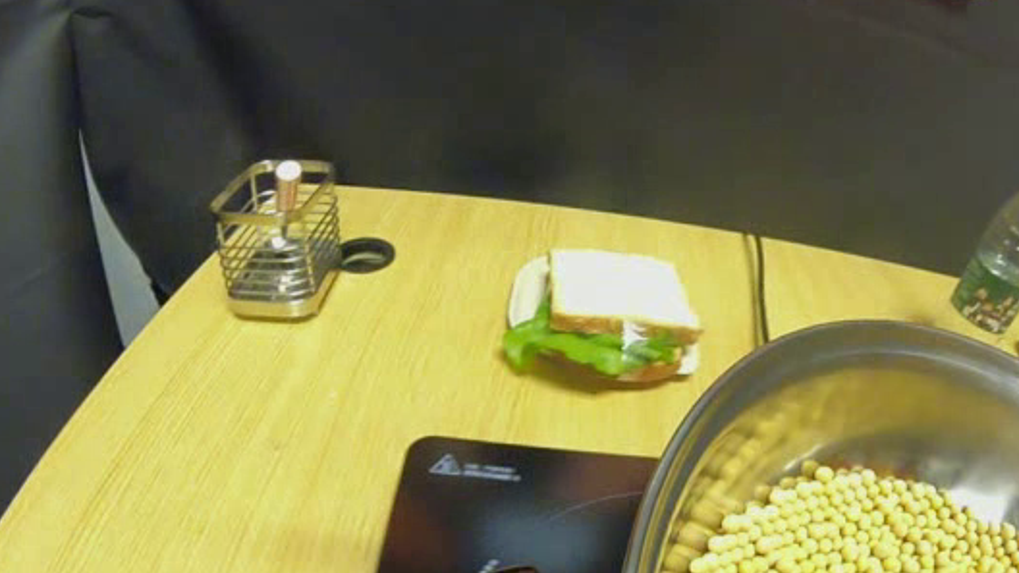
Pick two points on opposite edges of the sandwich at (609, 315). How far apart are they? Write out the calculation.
Physical size ≈ 14.7 cm
Edge pixels: (510, 304), (700, 326)
Apparent size = √((700 - 510)² + (326 - 304)²) = 191 px
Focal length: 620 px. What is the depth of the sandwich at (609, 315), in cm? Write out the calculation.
Distance from the camera = focal length · physical size / apparent size = 620 · 14.7 / 191 = 47.7 cm
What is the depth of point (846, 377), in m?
0.220
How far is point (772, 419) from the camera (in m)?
0.214
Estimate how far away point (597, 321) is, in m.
0.422
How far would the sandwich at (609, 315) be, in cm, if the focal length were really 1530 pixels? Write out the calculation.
Distance from the camera = focal length · physical size / apparent size = 1530 · 14.7 / 191 = 117.8 cm
